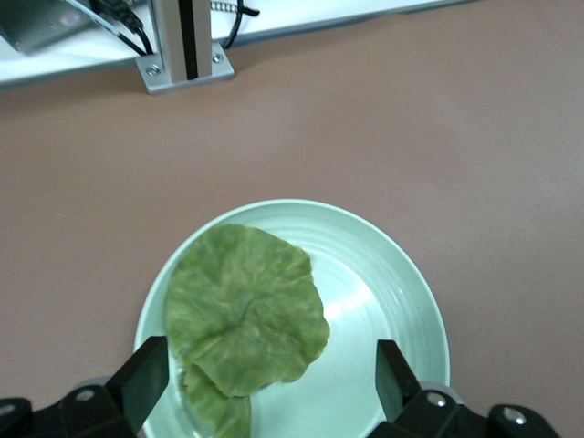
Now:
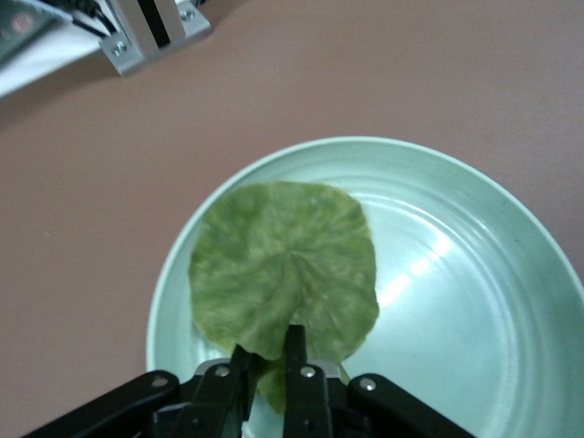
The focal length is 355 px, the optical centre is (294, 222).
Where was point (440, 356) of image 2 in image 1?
[346, 377]
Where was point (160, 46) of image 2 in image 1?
[188, 79]
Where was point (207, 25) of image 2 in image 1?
[231, 71]
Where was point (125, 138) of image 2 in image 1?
[142, 149]
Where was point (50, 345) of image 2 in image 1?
[47, 308]
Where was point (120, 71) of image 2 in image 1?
[150, 91]
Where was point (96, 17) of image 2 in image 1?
[136, 33]
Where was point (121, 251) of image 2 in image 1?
[121, 244]
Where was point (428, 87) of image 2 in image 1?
[389, 173]
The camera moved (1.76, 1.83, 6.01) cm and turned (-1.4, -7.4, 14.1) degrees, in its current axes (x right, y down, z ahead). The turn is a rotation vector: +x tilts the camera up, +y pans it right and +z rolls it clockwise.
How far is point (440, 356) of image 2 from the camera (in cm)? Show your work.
In image 1: (346, 377)
Lens distortion: small
Without the rotation = (346, 377) rotated by (1.4, 7.4, -14.1) degrees = (429, 349)
Parallax in x = 429 - 440 = -11 px
Pixels from centre = 429 - 294 = 135 px
Depth = (focal length * move right - pixels from centre * move ahead) / parallax = (355 * 1.76 - 135 * 6.01) / (-11) = (624.8 - 811.35) / (-11) = -186.55 / (-11) = 17.0 cm
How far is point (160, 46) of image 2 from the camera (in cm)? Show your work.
In image 1: (188, 79)
Lens distortion: small
Without the rotation = (188, 79) rotated by (1.4, 7.4, -14.1) degrees = (204, 98)
Parallax in y = 98 - 46 = 52 px
Pixels from centre = 98 - 222 = -124 px
Depth = (focal length * move down - pixels from centre * move ahead) / parallax = (355 * 1.83 - (-124) * 6.01) / 52 = (649.65 - (-745.24)) / 52 = 1394.89 / 52 = 26.8 cm
